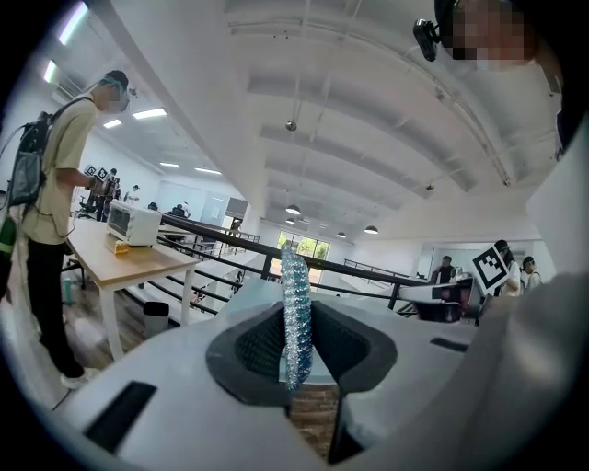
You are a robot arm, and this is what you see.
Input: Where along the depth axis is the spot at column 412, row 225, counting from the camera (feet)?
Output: Looks like 14.9 feet.
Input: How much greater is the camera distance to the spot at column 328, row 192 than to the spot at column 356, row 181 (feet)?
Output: 3.6 feet, approximately.
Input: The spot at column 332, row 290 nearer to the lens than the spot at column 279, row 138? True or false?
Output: True
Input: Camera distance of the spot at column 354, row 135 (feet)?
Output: Roughly 8.8 feet.
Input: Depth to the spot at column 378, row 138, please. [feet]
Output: 8.1 feet from the camera.
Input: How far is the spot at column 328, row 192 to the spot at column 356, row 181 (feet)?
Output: Just about 4.4 feet.
